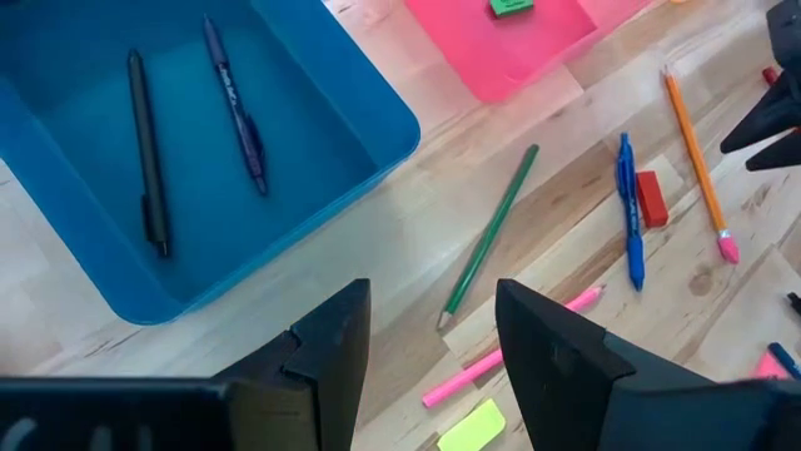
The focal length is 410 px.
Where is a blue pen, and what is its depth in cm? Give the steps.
Location: (627, 179)
Edge pixels: (622, 136), (638, 290)
Apparent size = √((638 − 622)² + (290 − 136)²) = 155 px
Real size ≈ 14.1 cm
Distance = focal length × real size / apparent size = 410 × 14.1 / 155 = 37.3 cm
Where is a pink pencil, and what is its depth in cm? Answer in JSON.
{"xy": [588, 298], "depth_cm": 32.0}
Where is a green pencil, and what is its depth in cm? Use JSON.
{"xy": [482, 248], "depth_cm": 30.8}
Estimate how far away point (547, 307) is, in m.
0.09
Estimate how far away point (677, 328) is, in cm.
33.6
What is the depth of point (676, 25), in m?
0.43
